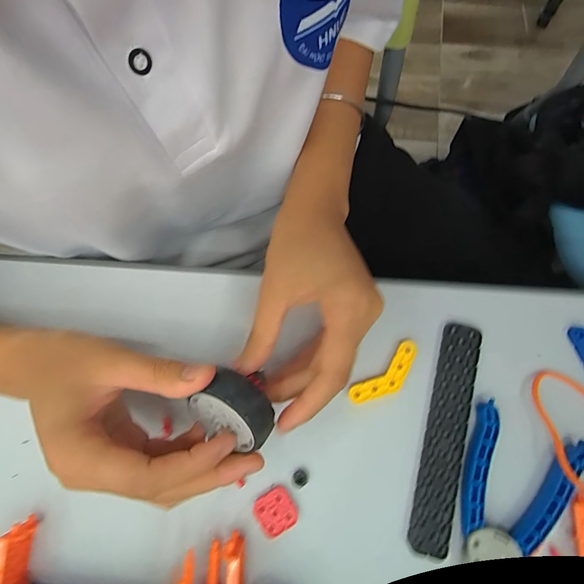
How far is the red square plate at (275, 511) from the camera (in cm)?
23.9
